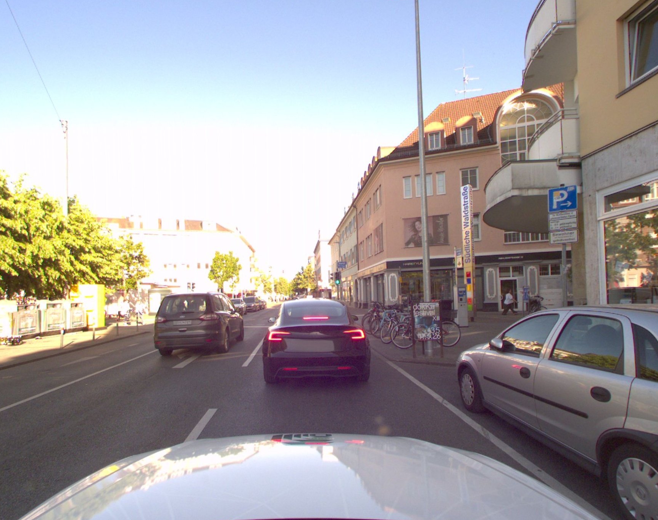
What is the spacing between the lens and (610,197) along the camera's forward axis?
349 inches

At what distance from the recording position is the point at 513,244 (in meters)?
25.8

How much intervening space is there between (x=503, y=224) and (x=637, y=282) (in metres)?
5.89

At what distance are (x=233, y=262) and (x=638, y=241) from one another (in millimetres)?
48974

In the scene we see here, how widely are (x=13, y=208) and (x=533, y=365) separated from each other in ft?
61.0

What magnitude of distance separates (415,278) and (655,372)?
25.4m

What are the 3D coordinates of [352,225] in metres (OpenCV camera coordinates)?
(2.42, -3.90, 44.40)

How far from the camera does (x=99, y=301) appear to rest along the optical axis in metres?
18.7

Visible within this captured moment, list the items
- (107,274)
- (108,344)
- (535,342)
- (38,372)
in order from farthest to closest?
1. (107,274)
2. (108,344)
3. (38,372)
4. (535,342)

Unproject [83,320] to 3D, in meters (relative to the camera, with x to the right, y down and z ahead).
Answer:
(-12.29, 2.99, 17.25)

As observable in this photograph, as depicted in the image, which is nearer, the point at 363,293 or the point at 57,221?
the point at 57,221

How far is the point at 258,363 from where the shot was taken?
8.18 meters

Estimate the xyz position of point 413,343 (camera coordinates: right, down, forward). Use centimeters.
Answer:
(222, 224, 1005)

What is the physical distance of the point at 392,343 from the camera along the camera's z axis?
11098 millimetres

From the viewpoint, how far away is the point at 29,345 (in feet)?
41.9

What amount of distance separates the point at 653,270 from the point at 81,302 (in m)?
22.2

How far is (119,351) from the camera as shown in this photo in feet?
36.4

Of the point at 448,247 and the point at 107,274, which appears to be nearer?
the point at 107,274

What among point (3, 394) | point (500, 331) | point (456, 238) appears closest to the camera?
point (500, 331)

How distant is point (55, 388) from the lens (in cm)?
607

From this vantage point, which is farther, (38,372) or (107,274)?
(107,274)

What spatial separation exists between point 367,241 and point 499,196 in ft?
83.3

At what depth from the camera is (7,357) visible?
998 centimetres
